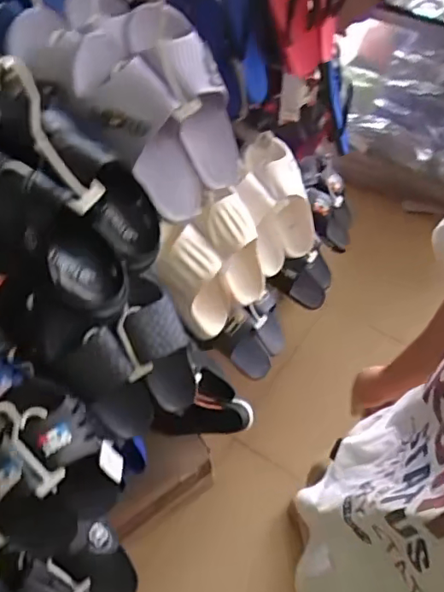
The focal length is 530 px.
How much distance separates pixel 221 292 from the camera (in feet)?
3.130

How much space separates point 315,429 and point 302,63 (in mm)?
1135

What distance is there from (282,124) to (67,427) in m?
0.701

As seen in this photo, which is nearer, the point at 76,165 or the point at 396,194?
the point at 76,165

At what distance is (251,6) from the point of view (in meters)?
0.798

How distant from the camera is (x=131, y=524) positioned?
4.493 feet

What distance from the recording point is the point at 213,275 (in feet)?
2.991

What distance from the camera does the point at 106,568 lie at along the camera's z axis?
980 millimetres

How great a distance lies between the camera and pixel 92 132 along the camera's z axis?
0.626 meters

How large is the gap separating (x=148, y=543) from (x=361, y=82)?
6.051 feet

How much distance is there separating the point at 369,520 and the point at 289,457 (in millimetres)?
1259

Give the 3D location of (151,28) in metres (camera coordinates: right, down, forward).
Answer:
(-0.092, -0.350, 0.697)

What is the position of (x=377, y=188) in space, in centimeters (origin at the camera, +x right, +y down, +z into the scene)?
(59.9, -41.4, 201.1)

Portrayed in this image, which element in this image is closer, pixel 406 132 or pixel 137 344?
pixel 137 344

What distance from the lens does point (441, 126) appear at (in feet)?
6.619

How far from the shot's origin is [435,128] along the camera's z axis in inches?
79.74

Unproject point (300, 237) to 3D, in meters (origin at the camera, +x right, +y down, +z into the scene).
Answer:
(0.171, -0.127, 1.142)

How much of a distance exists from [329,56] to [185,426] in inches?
32.99

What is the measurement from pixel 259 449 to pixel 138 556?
17.70 inches

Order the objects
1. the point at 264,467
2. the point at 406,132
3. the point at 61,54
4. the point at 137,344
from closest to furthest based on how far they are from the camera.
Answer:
the point at 61,54, the point at 137,344, the point at 264,467, the point at 406,132

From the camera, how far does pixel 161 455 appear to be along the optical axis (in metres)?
1.303

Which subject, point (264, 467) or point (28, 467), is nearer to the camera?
point (28, 467)

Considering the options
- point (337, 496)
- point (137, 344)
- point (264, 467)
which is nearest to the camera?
point (337, 496)
